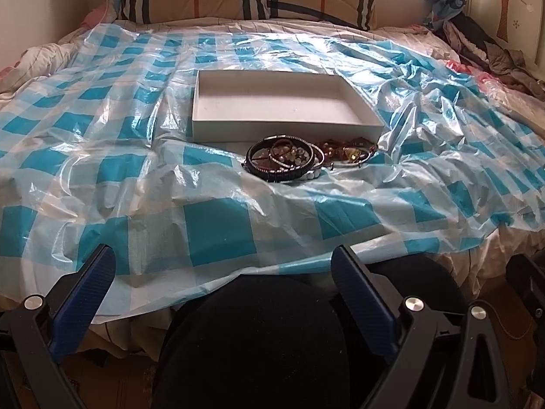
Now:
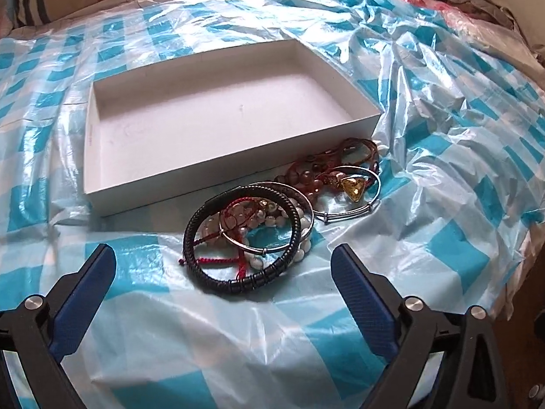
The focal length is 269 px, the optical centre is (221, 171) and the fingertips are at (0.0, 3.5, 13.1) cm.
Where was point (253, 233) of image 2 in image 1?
[287, 159]
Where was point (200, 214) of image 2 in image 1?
[258, 144]
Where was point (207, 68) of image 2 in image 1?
[276, 83]
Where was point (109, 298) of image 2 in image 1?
[198, 164]
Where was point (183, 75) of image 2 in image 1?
[259, 83]
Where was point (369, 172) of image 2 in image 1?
[366, 151]
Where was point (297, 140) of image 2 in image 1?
[324, 126]
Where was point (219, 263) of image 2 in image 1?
[265, 168]
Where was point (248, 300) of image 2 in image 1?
[278, 183]
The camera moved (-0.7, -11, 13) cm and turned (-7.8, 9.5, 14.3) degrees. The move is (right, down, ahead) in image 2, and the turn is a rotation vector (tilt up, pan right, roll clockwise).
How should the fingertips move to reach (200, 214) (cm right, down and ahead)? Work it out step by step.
Match in image 1: (258, 144)
Lens distortion: small
Without the rotation = (258, 144) rotated by (7.8, -9.5, -14.3) degrees = (201, 104)
Parallax in y = 104 − 214 = -110 px
Pixels from centre = 104 − 171 = -67 px
Depth = (focal length × move down − pixels from centre × move ahead) / parallax = (269 × (-11) − (-67) × 13) / (-110) = (-2959 − (-871)) / (-110) = -2088 / (-110) = 19.0 cm
Right of the camera = (x − centre x) × depth / focal length = (200 − 221) × 19.0 / 269 = -1.5 cm
Down from the camera = (y − centre y) × depth / focal length = (214 − 171) × 19.0 / 269 = 3.0 cm
Offset = (right, down, depth) − fingertips = (-1.5, 3.0, 19.0) − (0.0, 3.5, 13.1) = (-1.5, -0.5, 5.9) cm
Between the fingers? no
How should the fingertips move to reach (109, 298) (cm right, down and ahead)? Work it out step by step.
Match in image 1: (198, 164)
Lens distortion: too large to triangulate
Depth ≈ 13.9 cm
Right of the camera ≈ -6.8 cm
Down from the camera ≈ 7.6 cm
Offset = (right, down, depth) − fingertips = (-6.8, 7.6, 13.9) − (0.0, 3.5, 13.1) = (-6.8, 4.1, 0.8) cm
Between the fingers? no
